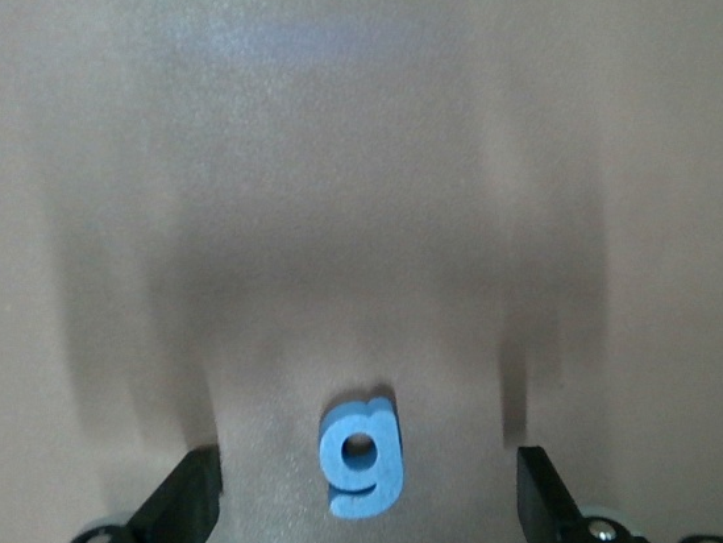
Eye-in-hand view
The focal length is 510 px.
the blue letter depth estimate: 147mm
